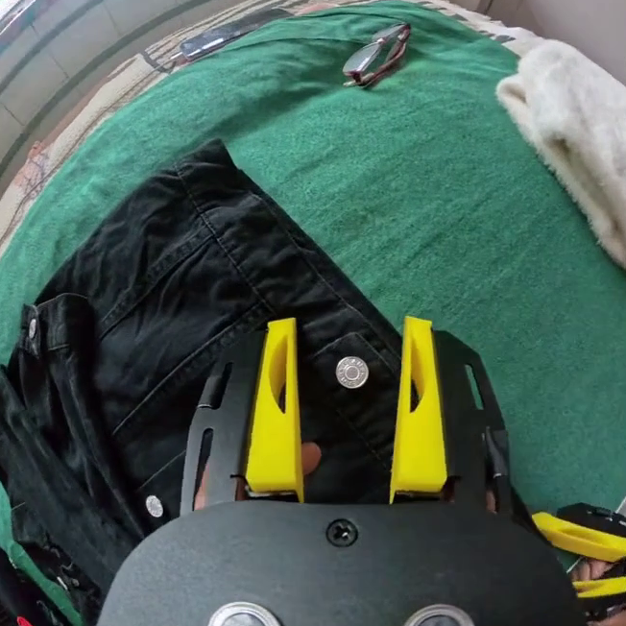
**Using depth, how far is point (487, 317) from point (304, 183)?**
134 mm

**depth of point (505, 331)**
129 mm

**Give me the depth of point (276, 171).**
162 mm

